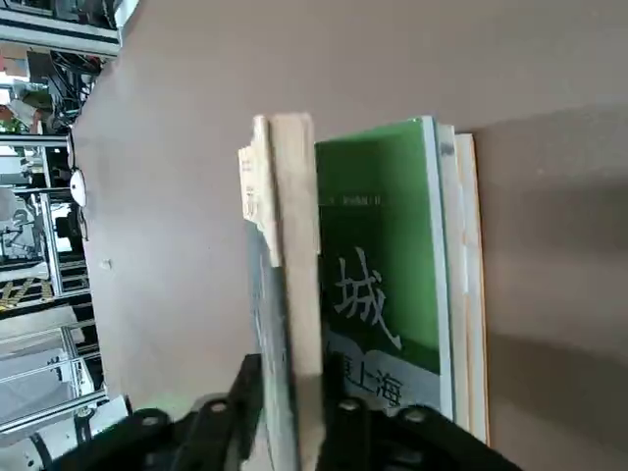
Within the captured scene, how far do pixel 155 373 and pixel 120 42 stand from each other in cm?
68.8

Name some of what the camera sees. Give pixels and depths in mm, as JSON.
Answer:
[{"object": "book", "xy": [283, 246], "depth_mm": 127}, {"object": "green cover", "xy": [378, 246], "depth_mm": 188}]

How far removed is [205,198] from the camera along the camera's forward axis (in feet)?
1.571

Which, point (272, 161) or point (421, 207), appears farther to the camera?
point (421, 207)

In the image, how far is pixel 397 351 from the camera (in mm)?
188

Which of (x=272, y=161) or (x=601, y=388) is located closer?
(x=272, y=161)

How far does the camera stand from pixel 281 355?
13.3 centimetres

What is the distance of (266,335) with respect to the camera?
143mm

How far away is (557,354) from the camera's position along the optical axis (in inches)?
6.59

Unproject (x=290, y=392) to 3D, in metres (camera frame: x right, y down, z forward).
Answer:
(-0.009, 0.055, 0.133)

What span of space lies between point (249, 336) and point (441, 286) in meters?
0.303

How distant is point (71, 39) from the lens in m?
0.649

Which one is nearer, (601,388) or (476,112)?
(601,388)

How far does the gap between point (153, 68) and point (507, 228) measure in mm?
590

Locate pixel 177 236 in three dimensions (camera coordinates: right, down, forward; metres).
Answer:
(-0.218, 0.000, 0.598)

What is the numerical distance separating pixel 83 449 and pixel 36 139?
6.291 ft

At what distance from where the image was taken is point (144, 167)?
27.77 inches

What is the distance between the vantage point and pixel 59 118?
1421 mm
